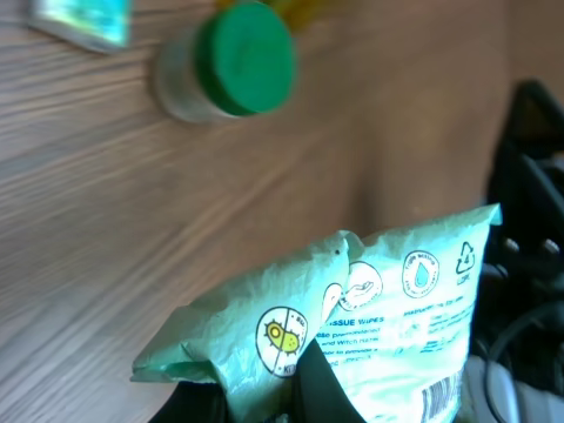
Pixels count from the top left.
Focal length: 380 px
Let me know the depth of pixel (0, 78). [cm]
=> 20.6
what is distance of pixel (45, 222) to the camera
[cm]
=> 23.0
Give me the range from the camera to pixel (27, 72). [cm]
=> 21.5
